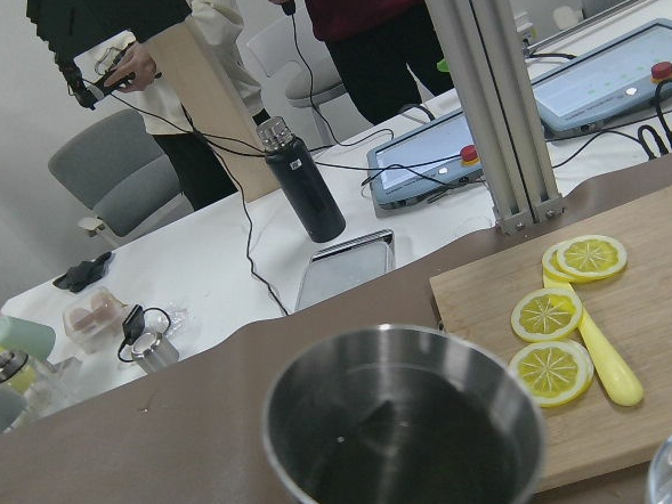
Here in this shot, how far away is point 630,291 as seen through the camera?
434 mm

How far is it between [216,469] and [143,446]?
118 millimetres

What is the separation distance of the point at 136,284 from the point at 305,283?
51.0cm

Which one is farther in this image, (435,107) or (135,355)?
(435,107)

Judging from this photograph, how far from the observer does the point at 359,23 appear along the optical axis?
1.394 m

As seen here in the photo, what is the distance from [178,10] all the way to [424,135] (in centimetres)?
52.4

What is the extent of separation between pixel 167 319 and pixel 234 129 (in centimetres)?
42.6

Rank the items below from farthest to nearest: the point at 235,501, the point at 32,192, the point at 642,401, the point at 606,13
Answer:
the point at 32,192 → the point at 606,13 → the point at 235,501 → the point at 642,401

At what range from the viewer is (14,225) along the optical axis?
2541 mm

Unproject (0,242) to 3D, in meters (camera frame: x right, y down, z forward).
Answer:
(-1.618, -0.047, 2.568)

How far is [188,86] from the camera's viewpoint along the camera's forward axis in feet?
3.502

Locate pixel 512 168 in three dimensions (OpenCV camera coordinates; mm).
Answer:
(177, -84, 528)

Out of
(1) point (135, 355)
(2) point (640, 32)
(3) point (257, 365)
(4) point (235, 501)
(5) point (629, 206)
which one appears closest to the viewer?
(4) point (235, 501)

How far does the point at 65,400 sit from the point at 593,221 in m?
0.737

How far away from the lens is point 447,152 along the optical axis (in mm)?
935

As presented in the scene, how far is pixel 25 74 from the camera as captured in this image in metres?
2.219

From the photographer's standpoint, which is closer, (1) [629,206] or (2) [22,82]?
(1) [629,206]

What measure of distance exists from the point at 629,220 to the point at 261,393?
15.68 inches

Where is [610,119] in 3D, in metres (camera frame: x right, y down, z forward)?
(0.429, -0.208, 0.822)

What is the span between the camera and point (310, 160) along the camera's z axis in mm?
872

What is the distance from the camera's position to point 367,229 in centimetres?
91.2

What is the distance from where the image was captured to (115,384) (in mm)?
874

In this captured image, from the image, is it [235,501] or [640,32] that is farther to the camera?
[640,32]
